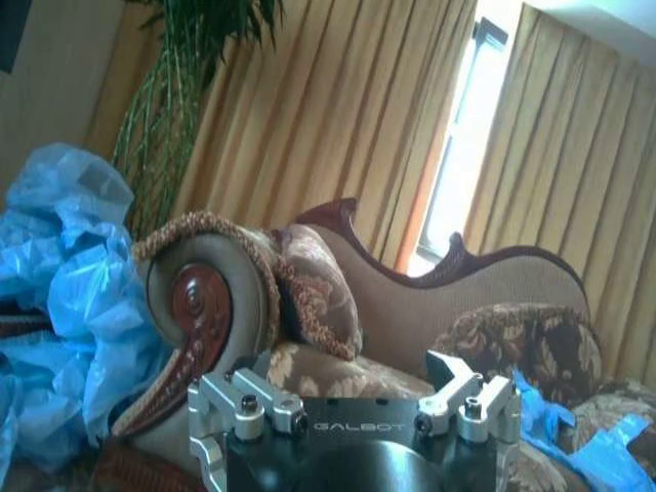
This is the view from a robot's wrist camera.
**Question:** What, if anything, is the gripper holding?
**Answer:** The gripper does not appear to be holding anything.

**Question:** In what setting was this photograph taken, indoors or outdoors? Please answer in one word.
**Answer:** Indoors

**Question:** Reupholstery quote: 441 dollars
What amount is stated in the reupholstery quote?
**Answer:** The reupholstery quote states an amount of 441 dollars.

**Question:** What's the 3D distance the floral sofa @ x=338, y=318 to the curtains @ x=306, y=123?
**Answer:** Roughly 1.51 meters in a straight line.

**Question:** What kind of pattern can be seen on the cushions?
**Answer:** The cushions have a floral pattern.

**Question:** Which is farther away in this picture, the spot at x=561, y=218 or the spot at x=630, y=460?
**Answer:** Looks like the spot at x=561, y=218.

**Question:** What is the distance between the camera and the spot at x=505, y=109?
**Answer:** It's 2.33 meters away.

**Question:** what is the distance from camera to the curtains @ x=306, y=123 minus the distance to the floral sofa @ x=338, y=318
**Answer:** About 1.29 meters further away.

